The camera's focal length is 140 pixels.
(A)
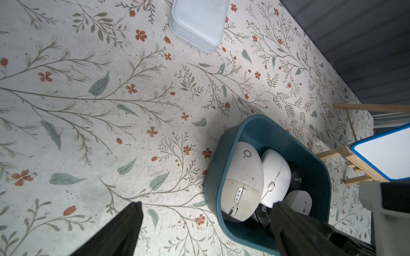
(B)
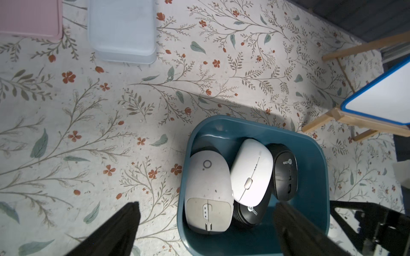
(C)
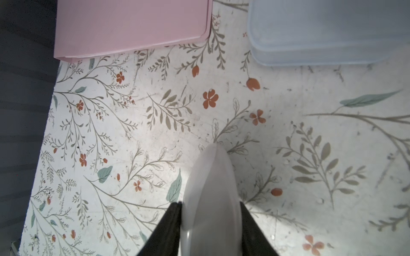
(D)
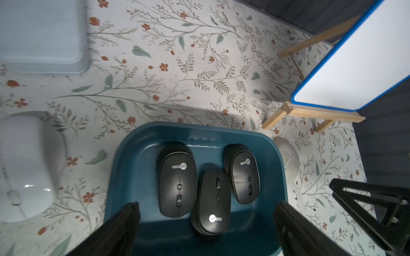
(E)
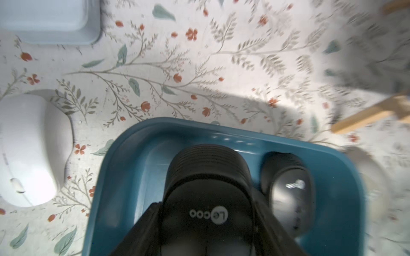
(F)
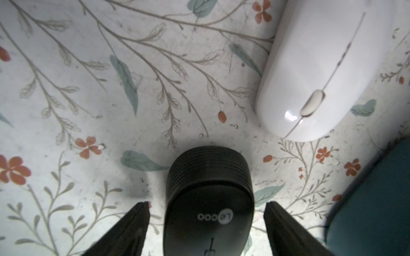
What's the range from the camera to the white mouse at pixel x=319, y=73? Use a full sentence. The camera sees the white mouse at pixel x=319, y=73 at a depth of 7.8 centimeters.
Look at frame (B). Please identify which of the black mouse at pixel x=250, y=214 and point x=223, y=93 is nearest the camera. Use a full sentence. When the black mouse at pixel x=250, y=214 and point x=223, y=93 are compared by distance to the camera, the closer is the black mouse at pixel x=250, y=214.
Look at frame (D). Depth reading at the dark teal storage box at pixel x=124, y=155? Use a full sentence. The dark teal storage box at pixel x=124, y=155 has a depth from the camera of 16.9 centimeters.
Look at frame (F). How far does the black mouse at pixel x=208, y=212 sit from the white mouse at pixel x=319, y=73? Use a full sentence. The black mouse at pixel x=208, y=212 lies at a distance from the white mouse at pixel x=319, y=73 of about 9.4 centimeters.
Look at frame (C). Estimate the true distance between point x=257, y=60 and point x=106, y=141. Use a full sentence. Point x=106, y=141 lies at a distance from point x=257, y=60 of about 19.8 centimeters.
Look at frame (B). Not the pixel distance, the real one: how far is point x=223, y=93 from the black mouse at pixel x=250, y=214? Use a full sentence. The black mouse at pixel x=250, y=214 lies at a distance from point x=223, y=93 of about 19.9 centimeters.
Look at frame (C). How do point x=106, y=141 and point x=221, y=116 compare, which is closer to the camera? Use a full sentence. Weighing point x=106, y=141 against point x=221, y=116 for camera distance, the nearer is point x=221, y=116.
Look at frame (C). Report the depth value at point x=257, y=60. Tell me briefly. Point x=257, y=60 is at a depth of 11.3 centimeters.
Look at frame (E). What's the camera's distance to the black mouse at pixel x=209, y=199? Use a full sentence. The z-distance from the camera to the black mouse at pixel x=209, y=199 is 7.6 centimeters.
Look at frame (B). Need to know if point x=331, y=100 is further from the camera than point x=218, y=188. yes
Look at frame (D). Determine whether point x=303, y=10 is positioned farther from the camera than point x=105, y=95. yes
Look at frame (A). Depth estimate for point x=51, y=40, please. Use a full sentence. Seen from the camera, point x=51, y=40 lies at a depth of 16.8 centimeters.
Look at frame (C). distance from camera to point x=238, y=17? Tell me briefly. Point x=238, y=17 is at a depth of 12.7 centimeters.
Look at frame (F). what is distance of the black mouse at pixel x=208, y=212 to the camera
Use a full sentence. The distance between the lens and the black mouse at pixel x=208, y=212 is 8.0 centimeters.
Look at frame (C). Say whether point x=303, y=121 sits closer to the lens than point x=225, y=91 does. yes
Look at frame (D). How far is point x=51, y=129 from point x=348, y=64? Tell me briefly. The distance separating point x=51, y=129 and point x=348, y=64 is roughly 43.1 centimeters.
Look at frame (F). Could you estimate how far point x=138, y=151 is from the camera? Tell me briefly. In camera coordinates, point x=138, y=151 has a depth of 9.8 centimeters.
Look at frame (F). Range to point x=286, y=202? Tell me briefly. Point x=286, y=202 lies at roughly 12.5 centimeters from the camera.
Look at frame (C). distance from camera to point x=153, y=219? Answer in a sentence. The distance between the camera and point x=153, y=219 comes out to 15.6 centimeters.
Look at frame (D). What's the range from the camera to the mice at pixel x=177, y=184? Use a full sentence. The distance from the camera to the mice at pixel x=177, y=184 is 20.4 centimeters.
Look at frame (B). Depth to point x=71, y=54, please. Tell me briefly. The depth of point x=71, y=54 is 20.8 centimeters.
